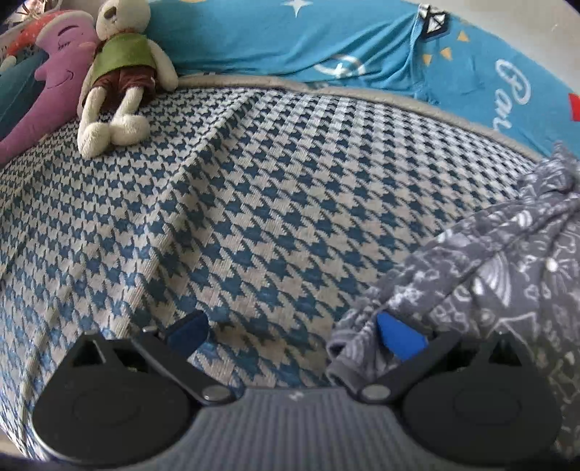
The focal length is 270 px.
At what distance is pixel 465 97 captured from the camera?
301 millimetres

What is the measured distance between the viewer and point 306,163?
237 mm

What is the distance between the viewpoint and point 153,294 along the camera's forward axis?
155mm

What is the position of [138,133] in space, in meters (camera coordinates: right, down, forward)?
(-0.175, -0.129, 0.243)

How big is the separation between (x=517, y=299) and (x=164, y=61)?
49.8 cm

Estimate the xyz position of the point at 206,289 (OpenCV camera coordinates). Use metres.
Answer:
(-0.058, 0.026, 0.167)

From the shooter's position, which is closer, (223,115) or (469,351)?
(469,351)

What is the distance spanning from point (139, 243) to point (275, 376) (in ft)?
0.447

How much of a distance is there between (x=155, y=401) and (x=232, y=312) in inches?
4.14

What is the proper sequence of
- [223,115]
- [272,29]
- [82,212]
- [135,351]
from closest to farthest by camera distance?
[135,351] → [82,212] → [223,115] → [272,29]

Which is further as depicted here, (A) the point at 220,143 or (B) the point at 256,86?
(B) the point at 256,86

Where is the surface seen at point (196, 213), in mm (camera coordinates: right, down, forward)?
(-77, -28, 198)

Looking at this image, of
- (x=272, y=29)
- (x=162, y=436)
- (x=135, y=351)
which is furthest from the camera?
(x=272, y=29)

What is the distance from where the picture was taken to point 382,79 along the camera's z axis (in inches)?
12.68

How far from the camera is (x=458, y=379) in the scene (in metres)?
0.061

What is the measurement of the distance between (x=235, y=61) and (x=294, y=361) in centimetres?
41.9

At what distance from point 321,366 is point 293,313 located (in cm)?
3.6

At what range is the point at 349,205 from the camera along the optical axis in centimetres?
21.2

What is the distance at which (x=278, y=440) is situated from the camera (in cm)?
4.6

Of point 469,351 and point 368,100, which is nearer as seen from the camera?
point 469,351

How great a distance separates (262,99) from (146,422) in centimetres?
35.0

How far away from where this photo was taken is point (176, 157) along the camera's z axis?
243 mm

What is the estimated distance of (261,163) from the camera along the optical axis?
0.237 meters
